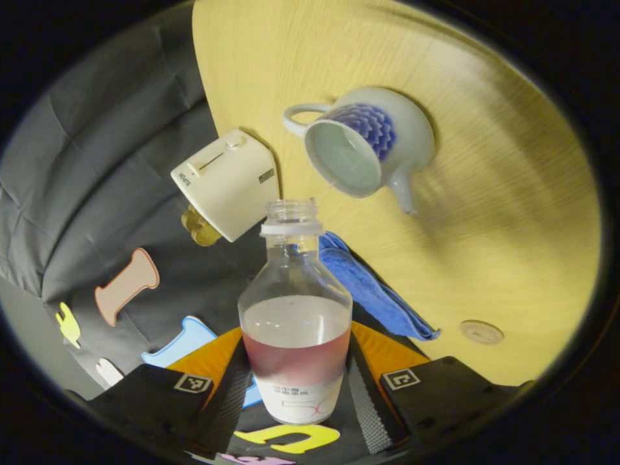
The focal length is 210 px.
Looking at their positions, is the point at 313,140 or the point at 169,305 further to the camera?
the point at 169,305

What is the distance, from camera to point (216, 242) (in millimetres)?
504

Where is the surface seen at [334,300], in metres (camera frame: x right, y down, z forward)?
(0.013, 0.039, 0.099)

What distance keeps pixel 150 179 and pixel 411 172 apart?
52.1cm

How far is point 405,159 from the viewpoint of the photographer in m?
0.118

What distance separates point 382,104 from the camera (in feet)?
0.344

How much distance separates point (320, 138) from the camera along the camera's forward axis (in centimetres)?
14.2

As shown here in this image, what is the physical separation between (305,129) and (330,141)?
0.085 feet

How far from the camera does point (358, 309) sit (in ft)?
1.722

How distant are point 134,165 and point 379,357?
56.9cm

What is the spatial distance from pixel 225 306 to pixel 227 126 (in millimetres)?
488

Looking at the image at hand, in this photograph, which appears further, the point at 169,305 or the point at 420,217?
the point at 169,305

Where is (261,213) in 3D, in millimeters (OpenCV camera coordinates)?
(-112, -51, 473)

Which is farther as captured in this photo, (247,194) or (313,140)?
(247,194)

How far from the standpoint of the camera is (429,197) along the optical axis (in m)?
0.185

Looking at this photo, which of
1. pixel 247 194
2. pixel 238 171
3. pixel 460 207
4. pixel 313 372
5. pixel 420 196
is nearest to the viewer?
pixel 313 372

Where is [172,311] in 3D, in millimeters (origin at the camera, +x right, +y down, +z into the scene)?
(-364, 242, 424)

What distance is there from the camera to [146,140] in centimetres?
33.4

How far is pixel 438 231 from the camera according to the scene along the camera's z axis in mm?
208

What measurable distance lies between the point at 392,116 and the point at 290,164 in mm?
259

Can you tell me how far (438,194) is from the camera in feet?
0.565

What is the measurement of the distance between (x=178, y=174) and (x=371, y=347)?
1.219 feet

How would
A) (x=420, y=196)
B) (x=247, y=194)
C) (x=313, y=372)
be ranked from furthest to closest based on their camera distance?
(x=247, y=194) → (x=420, y=196) → (x=313, y=372)
